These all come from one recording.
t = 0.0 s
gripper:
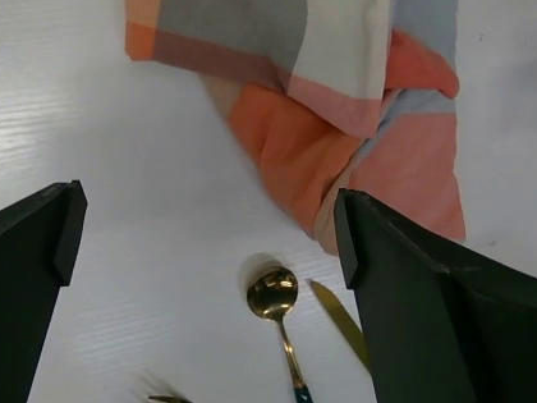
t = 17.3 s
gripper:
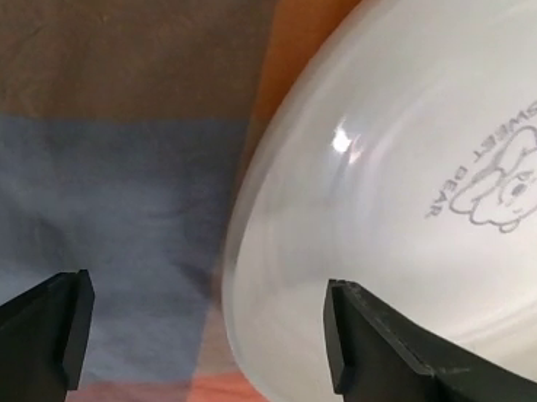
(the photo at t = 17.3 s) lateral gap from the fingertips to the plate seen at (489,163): 0.084 m right
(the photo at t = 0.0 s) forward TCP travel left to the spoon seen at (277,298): 0.064 m
